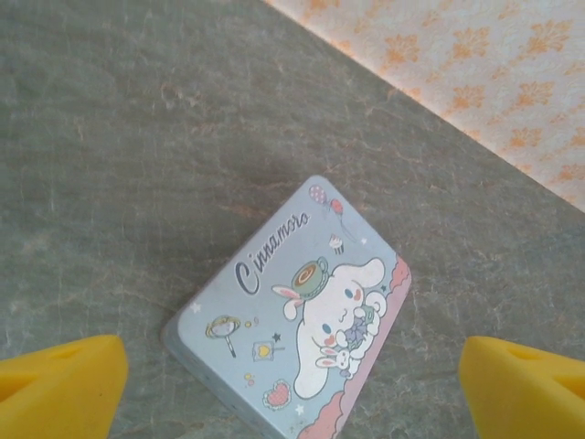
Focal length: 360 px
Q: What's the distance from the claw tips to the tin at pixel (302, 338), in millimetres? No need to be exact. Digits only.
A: 157
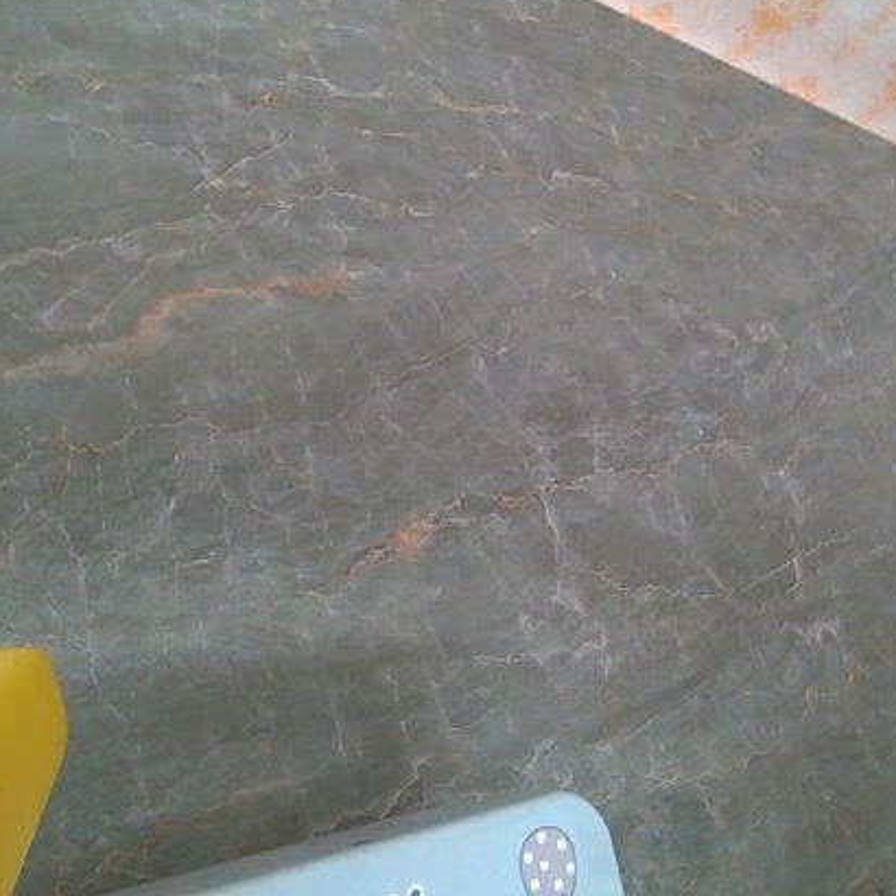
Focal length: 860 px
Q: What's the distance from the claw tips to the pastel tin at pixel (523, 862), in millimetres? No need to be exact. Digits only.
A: 125
